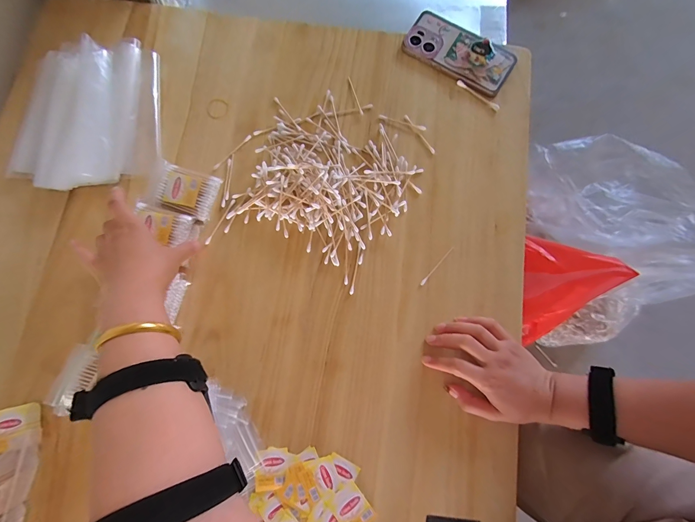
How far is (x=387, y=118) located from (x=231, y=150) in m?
0.231

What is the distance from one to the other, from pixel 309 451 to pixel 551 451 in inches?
11.58

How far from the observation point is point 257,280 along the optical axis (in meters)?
0.424

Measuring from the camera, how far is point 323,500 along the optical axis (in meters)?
0.371

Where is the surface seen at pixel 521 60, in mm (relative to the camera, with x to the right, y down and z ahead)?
(262, -301, 476)

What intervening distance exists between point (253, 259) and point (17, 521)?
1.304 ft

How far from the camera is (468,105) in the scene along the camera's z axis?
46.7 centimetres

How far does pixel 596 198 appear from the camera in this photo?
74.7 cm

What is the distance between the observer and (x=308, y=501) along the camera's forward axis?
1.216 feet

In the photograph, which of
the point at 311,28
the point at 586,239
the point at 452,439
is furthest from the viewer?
the point at 586,239

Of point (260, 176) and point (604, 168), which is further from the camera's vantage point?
point (604, 168)

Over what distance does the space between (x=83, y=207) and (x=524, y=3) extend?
1.596 metres

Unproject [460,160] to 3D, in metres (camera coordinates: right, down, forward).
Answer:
(0.163, -0.144, 0.454)

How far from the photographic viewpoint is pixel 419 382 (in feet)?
1.307

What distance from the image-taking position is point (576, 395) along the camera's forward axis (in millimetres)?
344

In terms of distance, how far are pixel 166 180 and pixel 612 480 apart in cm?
64.0

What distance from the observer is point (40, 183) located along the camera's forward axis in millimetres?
415

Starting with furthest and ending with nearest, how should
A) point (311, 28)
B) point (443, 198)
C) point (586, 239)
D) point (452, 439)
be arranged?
point (586, 239) → point (311, 28) → point (443, 198) → point (452, 439)

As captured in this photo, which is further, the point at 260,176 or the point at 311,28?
the point at 311,28

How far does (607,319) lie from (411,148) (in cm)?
67.5

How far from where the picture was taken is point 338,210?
0.422 m

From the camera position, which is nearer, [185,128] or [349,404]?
[349,404]

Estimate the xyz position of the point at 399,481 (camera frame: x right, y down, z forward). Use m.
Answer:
(0.062, 0.266, 0.380)
